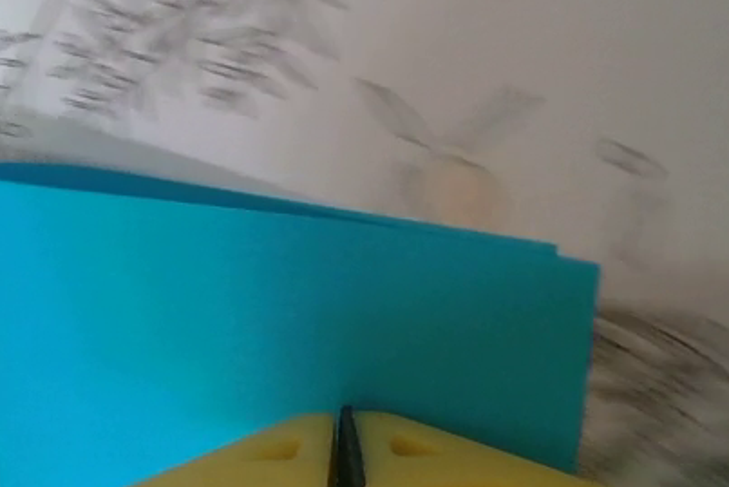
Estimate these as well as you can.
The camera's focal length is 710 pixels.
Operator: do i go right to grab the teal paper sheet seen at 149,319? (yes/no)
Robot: no
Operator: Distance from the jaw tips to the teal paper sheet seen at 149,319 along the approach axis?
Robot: I'd say 0.013 m.
